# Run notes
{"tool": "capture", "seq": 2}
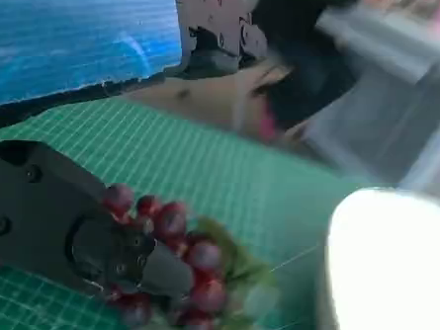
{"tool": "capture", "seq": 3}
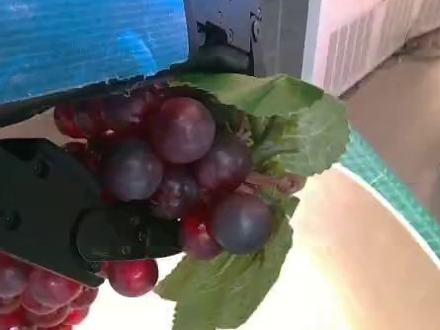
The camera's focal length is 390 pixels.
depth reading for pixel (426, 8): 79.0 inches
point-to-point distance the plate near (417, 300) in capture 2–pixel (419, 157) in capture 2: 51.0 inches
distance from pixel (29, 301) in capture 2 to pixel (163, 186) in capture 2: 5.9 inches
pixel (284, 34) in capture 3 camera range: 56.4 inches
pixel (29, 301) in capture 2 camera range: 8.5 inches
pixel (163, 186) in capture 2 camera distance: 13.4 inches
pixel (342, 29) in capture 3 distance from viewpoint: 58.6 inches
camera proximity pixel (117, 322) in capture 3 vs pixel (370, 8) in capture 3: pixel (117, 322) in capture 3
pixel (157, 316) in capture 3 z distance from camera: 9.4 inches
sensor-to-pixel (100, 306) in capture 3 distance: 9.5 inches
